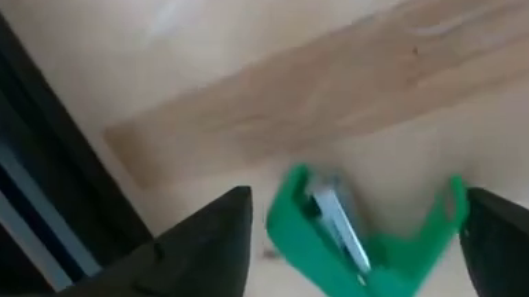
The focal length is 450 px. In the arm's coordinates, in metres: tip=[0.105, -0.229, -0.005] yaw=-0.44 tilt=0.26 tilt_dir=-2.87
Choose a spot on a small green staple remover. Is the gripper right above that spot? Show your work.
Small green staple remover: pixel (357, 245)
Going straight down, the gripper lands at: (352, 201)
Error right in the image ≈ 0.002 m
Error up in the image ≈ -0.009 m
Image right, in the arm's axes = (cos(yaw), sin(yaw)) = (cos(-0.44), sin(-0.44)) = (0.905, -0.426)
Image up, in the arm's axes = (-sin(yaw), cos(yaw)) = (0.426, 0.905)
Move = error right × image right + error up × image up = 0.002 × (0.905, -0.426) + (-0.009) × (0.426, 0.905) = (-0.002, -0.009) m
New position = tip + move = (0.105, -0.229) + (-0.002, -0.009) = (0.103, -0.238) m
Distance to move = √((-0.002)² + (-0.009)²) = 0.009 m
Lined up (within 0.02 m)? 0.009 < 0.02, so yes
